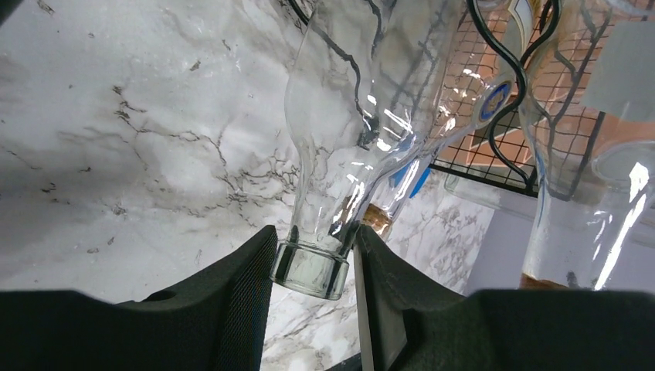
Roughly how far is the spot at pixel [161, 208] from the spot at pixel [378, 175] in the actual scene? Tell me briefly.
Roughly 11.0 centimetres.
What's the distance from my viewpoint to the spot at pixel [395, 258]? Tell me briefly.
Roughly 10.3 centimetres from the viewpoint.
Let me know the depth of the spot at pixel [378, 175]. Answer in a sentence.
The depth is 12.8 centimetres.
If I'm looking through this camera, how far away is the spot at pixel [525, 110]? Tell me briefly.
16.8 centimetres.
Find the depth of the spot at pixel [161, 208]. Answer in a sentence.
It's roughly 16.5 centimetres from the lens.
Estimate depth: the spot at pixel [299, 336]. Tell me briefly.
30.5 centimetres, roughly.
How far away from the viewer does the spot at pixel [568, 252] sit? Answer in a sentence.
It's roughly 13.9 centimetres from the lens.
